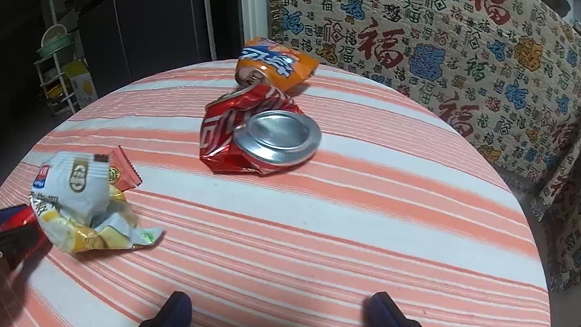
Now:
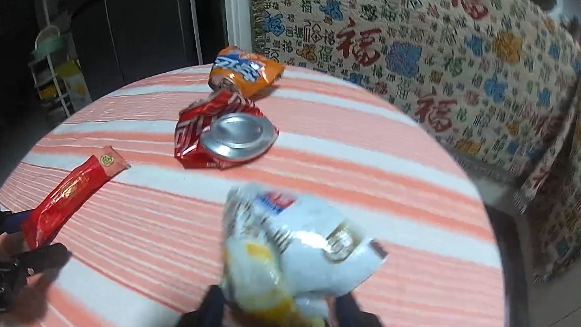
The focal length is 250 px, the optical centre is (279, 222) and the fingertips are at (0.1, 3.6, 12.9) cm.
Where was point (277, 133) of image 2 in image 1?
[321, 135]
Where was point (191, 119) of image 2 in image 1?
[221, 114]
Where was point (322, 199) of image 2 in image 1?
[381, 213]
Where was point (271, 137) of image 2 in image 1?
[318, 140]
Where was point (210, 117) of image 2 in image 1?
[243, 113]
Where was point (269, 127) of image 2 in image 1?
[315, 127]
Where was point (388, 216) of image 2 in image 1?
[447, 233]
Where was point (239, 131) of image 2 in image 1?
[281, 130]
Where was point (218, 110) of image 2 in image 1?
[253, 105]
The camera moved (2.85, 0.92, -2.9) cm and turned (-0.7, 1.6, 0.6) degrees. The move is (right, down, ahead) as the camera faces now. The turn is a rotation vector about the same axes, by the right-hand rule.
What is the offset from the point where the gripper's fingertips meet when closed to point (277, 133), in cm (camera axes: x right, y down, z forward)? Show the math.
Match in image 1: (321, 135)
Lens distortion: small
With the camera's turn undone = (321, 135) rotated by (0.7, -1.6, -0.6) degrees = (313, 132)
Parallax in x = 313 − 277 = 36 px
Pixels from centre = 313 − 279 = 34 px
Depth = (focal length × move right − pixels from centre × move ahead) ÷ parallax = (250 × 2.85 − 34 × (-2.9)) ÷ 36 = (712.5 − (-98.6)) ÷ 36 = 811.1 ÷ 36 = 22.5 cm
Right of the camera ≈ -0.2 cm
Down from the camera ≈ -8.4 cm
From the fingertips = (right, down, depth) − fingertips = (-0.2, -8.4, 22.5) − (0.1, 3.6, 12.9) = (-0.3, -12.0, 9.6) cm
Between the fingers? no
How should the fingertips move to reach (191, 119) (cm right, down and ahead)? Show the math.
Match in image 1: (221, 114)
Lens distortion: too large to triangulate
Depth by eye ≈ 19.9 cm
Right of the camera ≈ -7.8 cm
Down from the camera ≈ -9.1 cm
From the fingertips = (right, down, depth) − fingertips = (-7.8, -9.1, 19.9) − (0.1, 3.6, 12.9) = (-7.9, -12.7, 7.0) cm
Between the fingers? no
